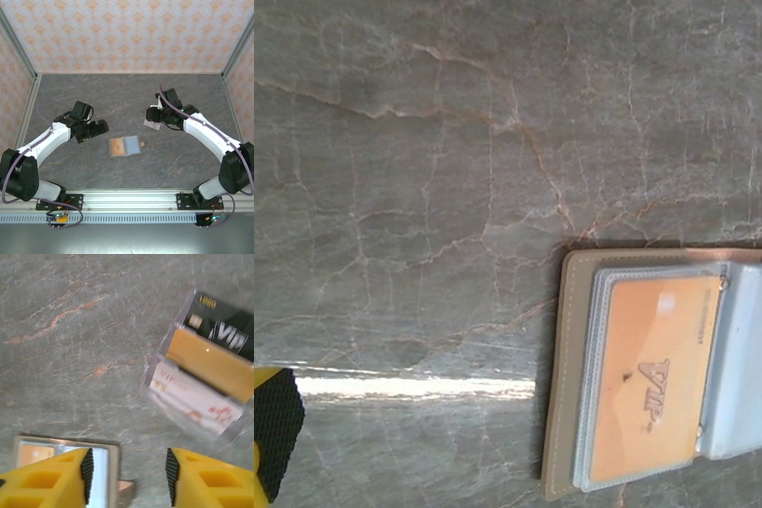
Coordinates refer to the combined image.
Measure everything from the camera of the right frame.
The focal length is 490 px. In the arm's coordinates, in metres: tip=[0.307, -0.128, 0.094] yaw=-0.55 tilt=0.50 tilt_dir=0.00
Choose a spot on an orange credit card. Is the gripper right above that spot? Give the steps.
Orange credit card: pixel (654, 378)
Going straight down, the gripper lands at: (436, 270)
Offset right in the picture ~ 0.085 m
Offset up in the picture ~ -0.056 m
Picture right, in the arm's axes = (cos(yaw), sin(yaw)) = (cos(-0.55), sin(-0.55)) = (0.853, -0.523)
Picture up, in the arm's axes = (-sin(yaw), cos(yaw)) = (0.523, 0.853)
Move = offset right * picture right + offset up * picture up = 0.085 * (0.853, -0.523) + (-0.056) * (0.523, 0.853) = (0.043, -0.092) m
Target = tip + move = (0.307, -0.128) + (0.043, -0.092) = (0.350, -0.220) m
Length of the move = sqrt(0.043**2 + (-0.092)**2) = 0.102 m
Lined up (within 0.02 m)? 0.102 >= 0.02, so no
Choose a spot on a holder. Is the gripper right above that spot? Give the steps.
Holder: pixel (567, 385)
Going straight down, the gripper lands at: (436, 270)
Offset right in the picture ~ 0.047 m
Offset up in the picture ~ -0.051 m
Picture right, in the arm's axes = (cos(yaw), sin(yaw)) = (cos(-0.55), sin(-0.55)) = (0.853, -0.523)
Picture up, in the arm's axes = (-sin(yaw), cos(yaw)) = (0.523, 0.853)
Move = offset right * picture right + offset up * picture up = 0.047 * (0.853, -0.523) + (-0.051) * (0.523, 0.853) = (0.013, -0.068) m
Target = tip + move = (0.307, -0.128) + (0.013, -0.068) = (0.320, -0.196) m
Length of the move = sqrt(0.013**2 + (-0.068)**2) = 0.069 m
Lined up (within 0.02 m)? 0.069 >= 0.02, so no
